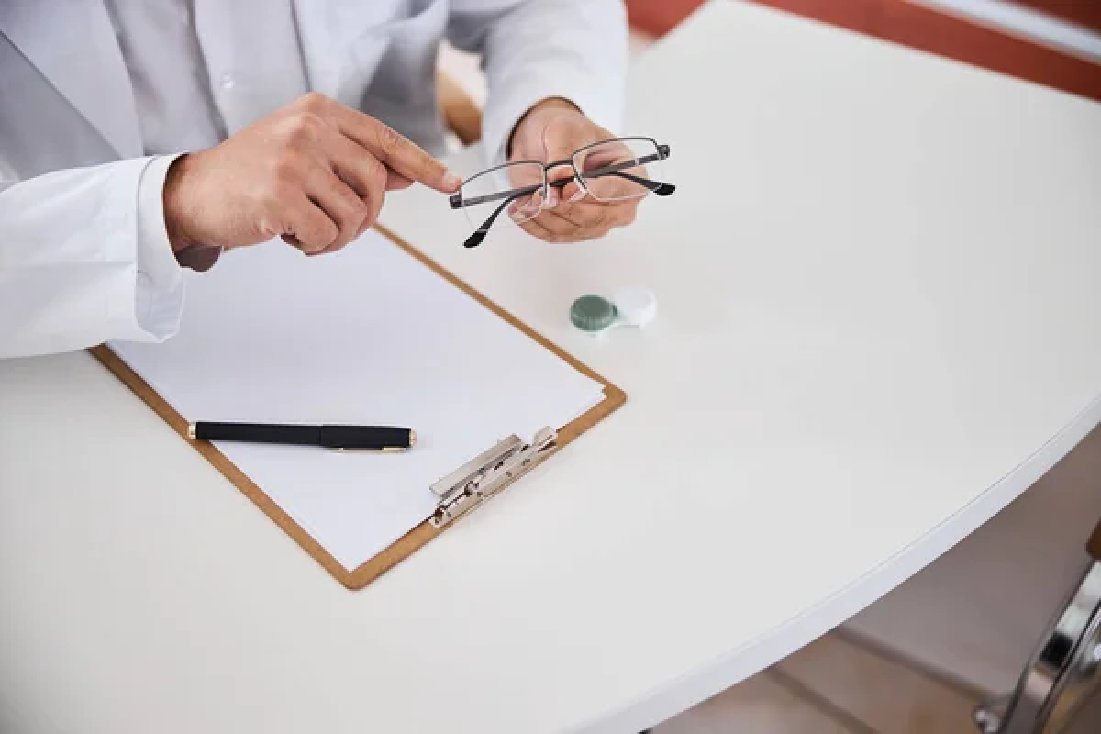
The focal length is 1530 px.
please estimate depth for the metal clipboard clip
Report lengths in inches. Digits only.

34.8

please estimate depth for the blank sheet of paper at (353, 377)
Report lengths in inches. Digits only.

37.2

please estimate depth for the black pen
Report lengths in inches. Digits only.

35.5

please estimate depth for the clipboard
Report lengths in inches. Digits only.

34.4

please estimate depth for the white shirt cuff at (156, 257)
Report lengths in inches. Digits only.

36.4

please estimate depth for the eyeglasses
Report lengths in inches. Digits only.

39.0

